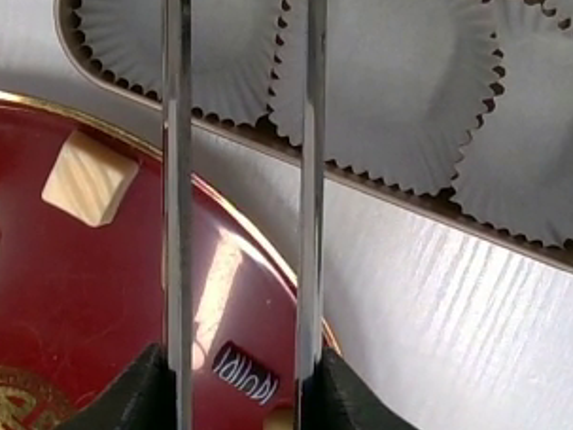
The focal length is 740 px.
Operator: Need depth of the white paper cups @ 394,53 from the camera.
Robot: ~251mm
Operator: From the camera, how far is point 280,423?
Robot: ~288mm
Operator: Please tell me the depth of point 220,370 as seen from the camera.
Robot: ~281mm
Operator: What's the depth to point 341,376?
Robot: ~121mm
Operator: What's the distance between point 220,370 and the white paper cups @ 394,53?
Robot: ~131mm
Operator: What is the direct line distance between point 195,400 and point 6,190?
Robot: ~110mm
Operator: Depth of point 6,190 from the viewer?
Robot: ~273mm
